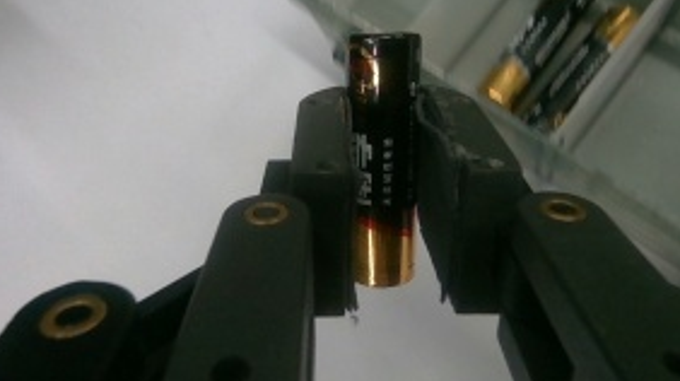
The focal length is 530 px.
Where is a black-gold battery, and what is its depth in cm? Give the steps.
Pixel: (382, 54)
Endpoints: (384, 34), (384, 285)
Span in the image = 285 - 34 = 251 px
True span: about 4.3 cm
Distance = focal length * true span / span in the image = 530 * 4.3 / 251 = 9.1 cm
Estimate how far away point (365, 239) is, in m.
0.09
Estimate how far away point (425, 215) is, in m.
0.09
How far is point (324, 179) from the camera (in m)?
0.07
